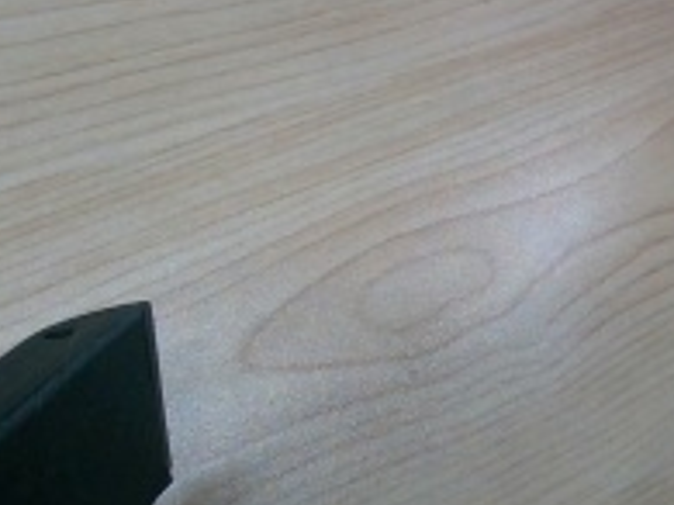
Guess how far pixel (x=32, y=223) is from the lens.
a. 26.7 cm
b. 13.2 cm

b. 13.2 cm

At what distance from the camera does pixel (x=502, y=36) appear?
a. 8.9 cm
b. 4.9 cm
c. 2.7 cm
d. 16.1 cm

d. 16.1 cm

How much extra depth does pixel (x=98, y=63) have over pixel (x=368, y=503)?
a. 2.4 cm
b. 5.0 cm

b. 5.0 cm

Pixel (x=108, y=50) — depth?
a. 23.7 cm
b. 15.6 cm

b. 15.6 cm

distance camera pixel (x=164, y=105)
a. 24.3 cm
b. 5.4 cm
c. 8.9 cm
d. 14.7 cm

d. 14.7 cm

how far pixel (x=164, y=105) from pixel (x=88, y=60)
a. 3.7 cm
b. 1.9 cm

b. 1.9 cm

